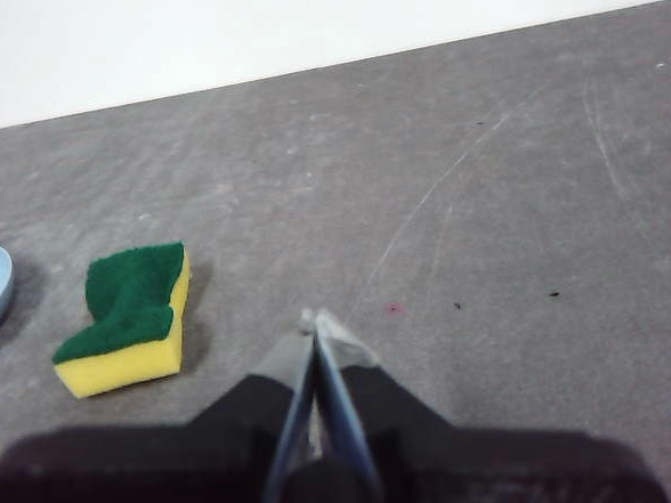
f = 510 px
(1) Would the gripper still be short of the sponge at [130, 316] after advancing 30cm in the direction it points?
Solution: no
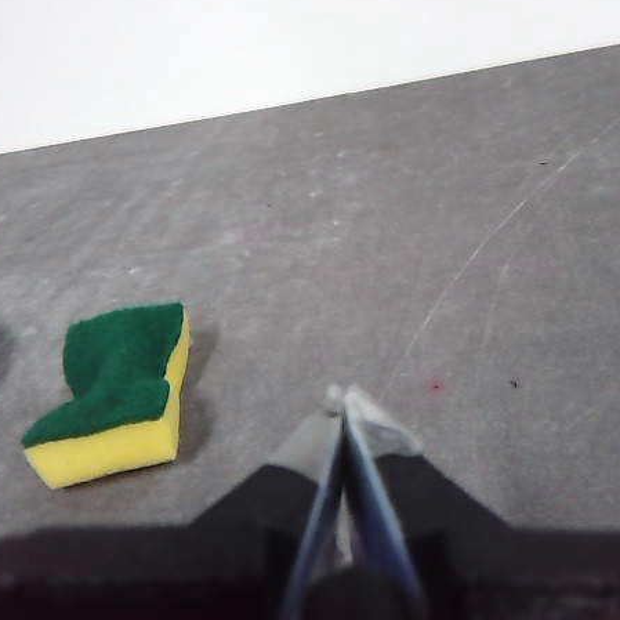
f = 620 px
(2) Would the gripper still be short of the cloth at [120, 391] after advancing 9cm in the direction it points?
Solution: yes
